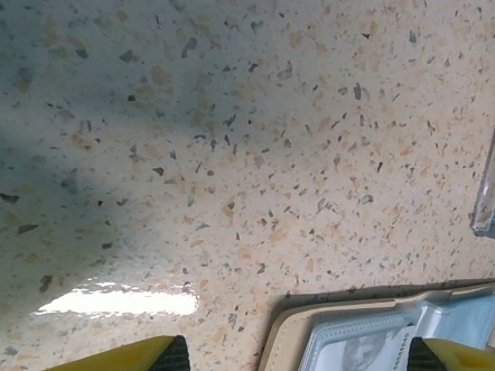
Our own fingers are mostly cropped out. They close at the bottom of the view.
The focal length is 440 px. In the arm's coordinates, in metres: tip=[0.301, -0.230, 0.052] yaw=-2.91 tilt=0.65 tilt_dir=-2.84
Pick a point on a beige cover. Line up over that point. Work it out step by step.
Beige cover: at (288, 336)
Going straight down, the gripper lands at: (210, 271)
Offset right in the image ~ 0.023 m
Offset up in the image ~ -0.032 m
Image right, in the arm's axes = (cos(yaw), sin(yaw)) = (cos(-2.91), sin(-2.91)) = (-0.973, -0.230)
Image up, in the arm's axes = (-sin(yaw), cos(yaw)) = (0.230, -0.973)
Move = offset right * image right + offset up * image up = 0.023 * (-0.973, -0.230) + (-0.032) * (0.230, -0.973) = (-0.030, 0.026) m
Goal = tip + move = (0.301, -0.230) + (-0.030, 0.026) = (0.271, -0.204) m
Length of the move = sqrt((-0.030)**2 + 0.026**2) = 0.040 m
Lined up already (within 0.02 m)? 0.040 >= 0.02, so no
